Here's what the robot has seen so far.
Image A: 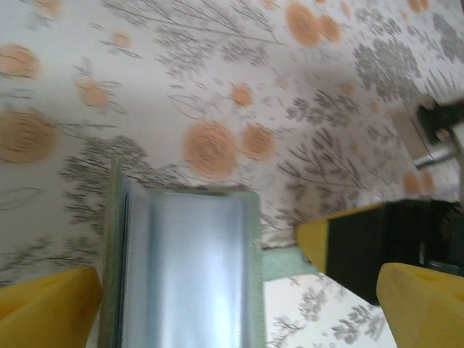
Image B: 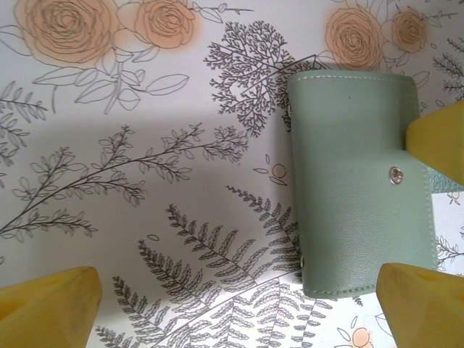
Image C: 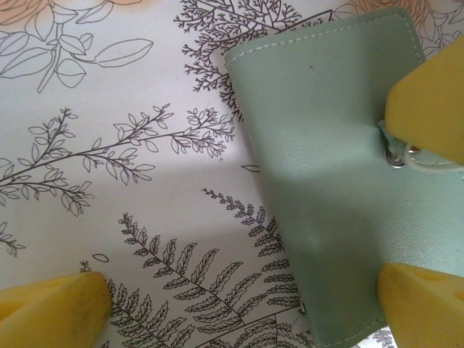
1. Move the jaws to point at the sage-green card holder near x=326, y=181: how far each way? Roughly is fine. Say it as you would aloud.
Right: three centimetres; up: three centimetres
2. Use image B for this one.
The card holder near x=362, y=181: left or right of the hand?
Right
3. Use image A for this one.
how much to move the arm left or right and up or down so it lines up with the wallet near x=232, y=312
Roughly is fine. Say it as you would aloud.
Left: zero centimetres; down: eight centimetres
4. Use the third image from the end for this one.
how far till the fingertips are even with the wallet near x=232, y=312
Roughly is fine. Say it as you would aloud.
Five centimetres
